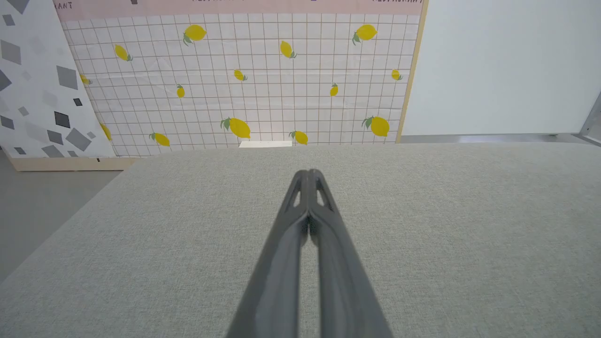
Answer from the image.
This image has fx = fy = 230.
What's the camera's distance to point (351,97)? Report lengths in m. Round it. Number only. 0.90
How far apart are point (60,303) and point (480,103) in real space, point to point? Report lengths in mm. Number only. 1483
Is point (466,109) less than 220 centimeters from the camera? Yes
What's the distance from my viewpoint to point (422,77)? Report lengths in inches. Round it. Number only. 40
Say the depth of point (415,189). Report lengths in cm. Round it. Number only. 32
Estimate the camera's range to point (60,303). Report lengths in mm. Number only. 199
